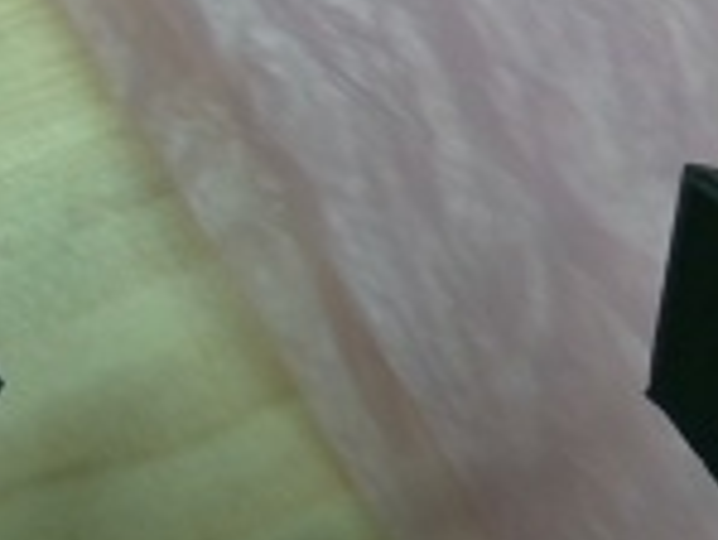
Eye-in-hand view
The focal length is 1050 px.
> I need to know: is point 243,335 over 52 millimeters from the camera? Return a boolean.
true
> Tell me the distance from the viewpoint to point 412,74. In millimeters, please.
138 millimeters
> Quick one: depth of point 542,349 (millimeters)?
128 millimeters
